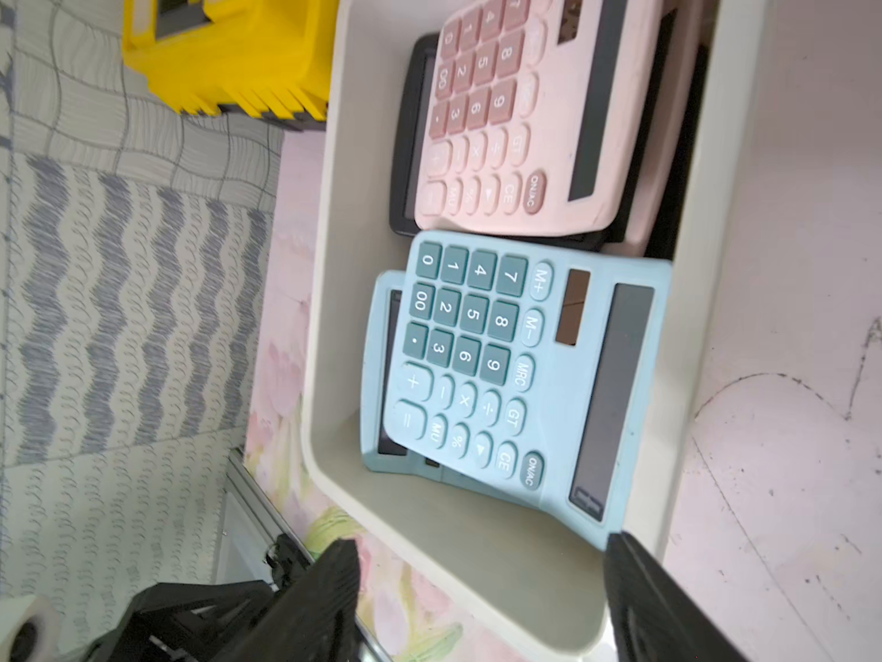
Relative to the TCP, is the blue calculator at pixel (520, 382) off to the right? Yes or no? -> Yes
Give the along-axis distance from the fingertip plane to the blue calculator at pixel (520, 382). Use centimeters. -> 10.0
